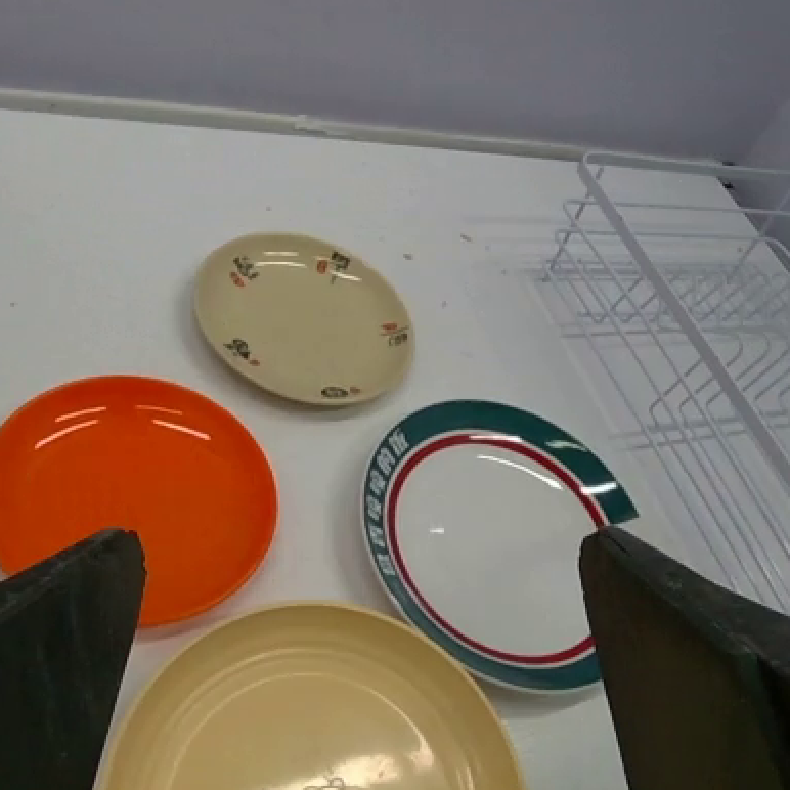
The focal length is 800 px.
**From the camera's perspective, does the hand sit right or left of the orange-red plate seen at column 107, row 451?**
right

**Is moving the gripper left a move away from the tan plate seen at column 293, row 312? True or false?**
False.

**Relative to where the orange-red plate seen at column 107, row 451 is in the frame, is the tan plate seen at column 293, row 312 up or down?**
up

